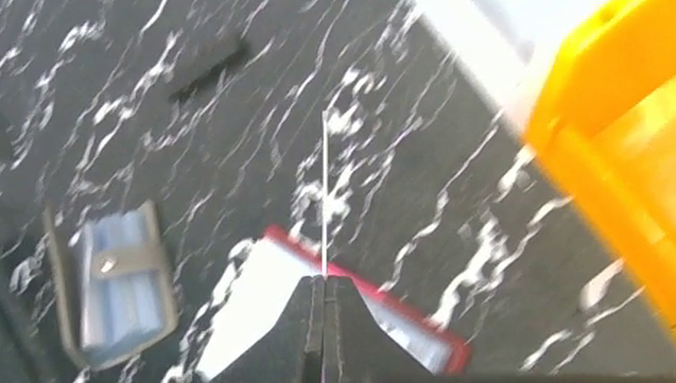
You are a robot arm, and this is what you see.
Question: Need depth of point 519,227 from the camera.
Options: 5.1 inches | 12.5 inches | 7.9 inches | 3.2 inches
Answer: 12.5 inches

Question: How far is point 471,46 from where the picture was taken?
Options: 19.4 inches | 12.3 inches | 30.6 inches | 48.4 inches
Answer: 12.3 inches

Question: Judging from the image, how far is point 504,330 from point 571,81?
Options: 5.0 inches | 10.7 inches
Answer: 5.0 inches

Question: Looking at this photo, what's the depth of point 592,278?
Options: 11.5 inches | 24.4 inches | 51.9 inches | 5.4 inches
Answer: 11.5 inches

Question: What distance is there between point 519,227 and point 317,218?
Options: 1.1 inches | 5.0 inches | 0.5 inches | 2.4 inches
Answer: 5.0 inches

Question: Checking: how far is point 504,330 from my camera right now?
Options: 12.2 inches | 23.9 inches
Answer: 12.2 inches

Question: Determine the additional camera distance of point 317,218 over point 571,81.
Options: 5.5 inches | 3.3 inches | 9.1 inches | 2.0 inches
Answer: 5.5 inches

